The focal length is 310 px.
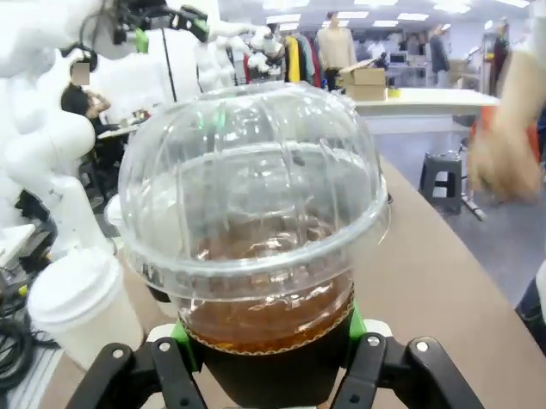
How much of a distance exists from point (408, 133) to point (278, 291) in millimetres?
4543

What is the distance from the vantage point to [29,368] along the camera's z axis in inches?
17.10

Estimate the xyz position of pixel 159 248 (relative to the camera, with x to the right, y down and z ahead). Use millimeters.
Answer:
(-32, 12, 84)

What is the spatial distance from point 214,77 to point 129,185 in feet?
8.00

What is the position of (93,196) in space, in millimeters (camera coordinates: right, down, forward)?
(-2131, -103, 3282)

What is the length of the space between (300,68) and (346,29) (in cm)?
98.7

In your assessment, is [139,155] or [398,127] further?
[398,127]

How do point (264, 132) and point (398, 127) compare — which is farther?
point (398, 127)

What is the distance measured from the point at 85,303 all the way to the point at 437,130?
15.819 ft

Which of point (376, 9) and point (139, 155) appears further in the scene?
point (376, 9)

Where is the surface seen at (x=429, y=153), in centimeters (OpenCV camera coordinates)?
(116.3, -38.4, 210.5)

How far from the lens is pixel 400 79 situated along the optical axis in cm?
572.8

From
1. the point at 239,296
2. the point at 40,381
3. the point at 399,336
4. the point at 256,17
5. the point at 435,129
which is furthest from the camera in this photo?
the point at 256,17

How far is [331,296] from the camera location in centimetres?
9.4

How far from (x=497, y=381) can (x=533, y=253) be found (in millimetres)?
1986

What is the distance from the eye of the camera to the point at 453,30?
4758 millimetres

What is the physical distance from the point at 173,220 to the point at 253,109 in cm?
3.8

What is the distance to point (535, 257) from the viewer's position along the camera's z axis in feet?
4.88

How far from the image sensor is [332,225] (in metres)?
0.08

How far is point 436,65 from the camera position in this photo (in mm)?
5149

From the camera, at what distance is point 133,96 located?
7.063 ft

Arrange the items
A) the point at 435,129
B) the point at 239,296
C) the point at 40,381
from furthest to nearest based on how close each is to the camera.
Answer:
1. the point at 435,129
2. the point at 40,381
3. the point at 239,296

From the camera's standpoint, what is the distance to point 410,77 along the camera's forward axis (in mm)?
5646
